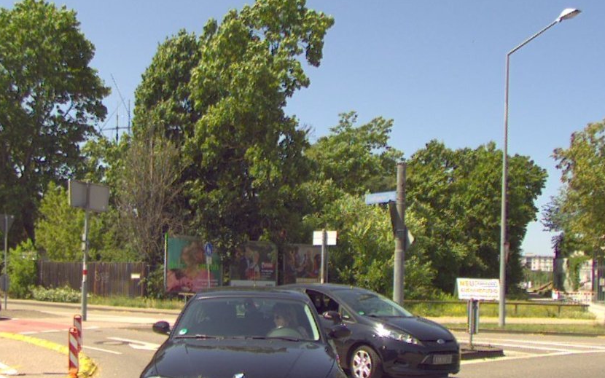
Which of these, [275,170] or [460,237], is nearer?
[275,170]

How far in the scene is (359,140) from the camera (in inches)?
2296

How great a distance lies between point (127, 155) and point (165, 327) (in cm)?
2957

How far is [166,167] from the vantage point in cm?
3458

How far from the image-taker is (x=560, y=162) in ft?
99.8

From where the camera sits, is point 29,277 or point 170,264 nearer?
point 170,264

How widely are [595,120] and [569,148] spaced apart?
1.52 metres

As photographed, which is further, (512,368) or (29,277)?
(29,277)

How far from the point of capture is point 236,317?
8529 millimetres

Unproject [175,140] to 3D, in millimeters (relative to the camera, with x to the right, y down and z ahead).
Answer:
(-6510, -2404, 36830)

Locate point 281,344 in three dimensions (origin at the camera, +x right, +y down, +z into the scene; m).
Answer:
(-0.18, 1.24, 6.00)

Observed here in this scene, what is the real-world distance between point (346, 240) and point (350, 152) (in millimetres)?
14723

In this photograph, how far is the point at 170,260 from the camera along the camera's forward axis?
33951 millimetres

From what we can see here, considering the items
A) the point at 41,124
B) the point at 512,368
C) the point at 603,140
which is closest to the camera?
the point at 512,368

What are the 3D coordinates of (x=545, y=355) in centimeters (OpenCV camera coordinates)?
(496, 338, 1604)

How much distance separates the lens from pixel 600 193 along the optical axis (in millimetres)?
28566

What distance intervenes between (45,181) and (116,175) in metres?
11.9

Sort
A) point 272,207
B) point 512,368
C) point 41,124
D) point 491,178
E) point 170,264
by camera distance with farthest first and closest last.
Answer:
point 491,178, point 41,124, point 272,207, point 170,264, point 512,368

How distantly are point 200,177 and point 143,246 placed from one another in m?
7.21

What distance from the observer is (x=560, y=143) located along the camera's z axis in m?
30.5

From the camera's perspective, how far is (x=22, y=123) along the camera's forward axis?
51573 millimetres

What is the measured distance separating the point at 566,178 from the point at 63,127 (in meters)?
34.0

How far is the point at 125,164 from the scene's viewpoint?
122ft
